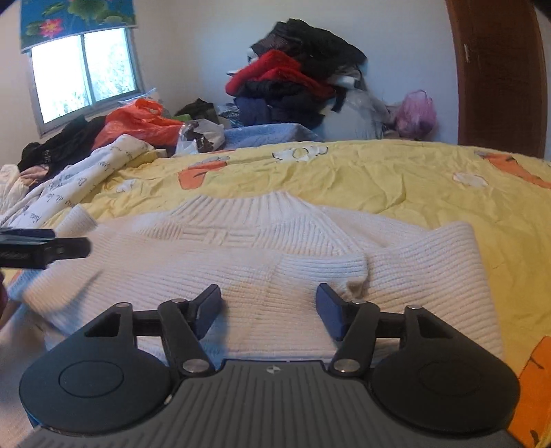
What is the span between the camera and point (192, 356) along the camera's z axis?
0.06 m

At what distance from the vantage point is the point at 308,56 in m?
1.39

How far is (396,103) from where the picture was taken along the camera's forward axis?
1580 mm

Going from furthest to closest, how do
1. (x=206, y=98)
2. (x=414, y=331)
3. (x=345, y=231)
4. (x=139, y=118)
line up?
(x=206, y=98)
(x=139, y=118)
(x=345, y=231)
(x=414, y=331)

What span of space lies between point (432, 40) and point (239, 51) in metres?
1.69

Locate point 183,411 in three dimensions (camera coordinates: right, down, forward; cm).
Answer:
(-1.8, 3.7, 4.0)

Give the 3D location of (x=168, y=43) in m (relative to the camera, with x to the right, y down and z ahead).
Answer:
(-1.126, -2.025, 2.073)

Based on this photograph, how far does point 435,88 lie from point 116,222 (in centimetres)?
215.5

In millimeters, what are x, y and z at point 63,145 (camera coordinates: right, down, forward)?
(-835, -336, 725)

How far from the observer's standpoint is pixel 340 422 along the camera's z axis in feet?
0.13

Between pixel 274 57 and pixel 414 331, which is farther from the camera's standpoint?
pixel 274 57

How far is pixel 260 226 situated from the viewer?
0.25 m

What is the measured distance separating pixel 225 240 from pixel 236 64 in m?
2.40

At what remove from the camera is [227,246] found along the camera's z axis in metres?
0.23

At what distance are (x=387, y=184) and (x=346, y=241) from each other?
0.444 ft

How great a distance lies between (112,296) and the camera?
0.556ft

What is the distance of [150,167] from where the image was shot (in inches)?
23.33

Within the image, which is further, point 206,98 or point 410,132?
point 206,98

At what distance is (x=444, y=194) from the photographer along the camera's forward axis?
249 mm

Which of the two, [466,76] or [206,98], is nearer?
[466,76]

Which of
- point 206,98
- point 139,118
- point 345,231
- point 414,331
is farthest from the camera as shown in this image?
point 206,98

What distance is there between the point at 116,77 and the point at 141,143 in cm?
196.4

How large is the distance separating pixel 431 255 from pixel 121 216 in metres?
0.39
